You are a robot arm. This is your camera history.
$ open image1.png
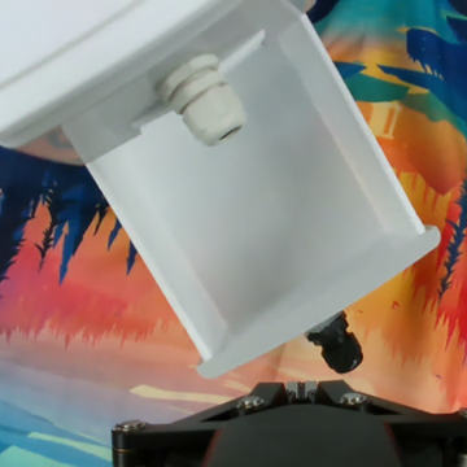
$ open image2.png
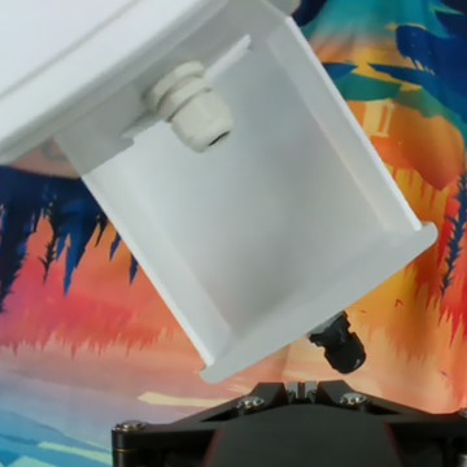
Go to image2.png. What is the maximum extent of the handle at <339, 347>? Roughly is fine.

4 centimetres

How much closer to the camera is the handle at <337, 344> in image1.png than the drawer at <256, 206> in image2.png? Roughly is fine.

6 centimetres

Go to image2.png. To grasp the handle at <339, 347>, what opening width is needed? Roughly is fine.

2 centimetres

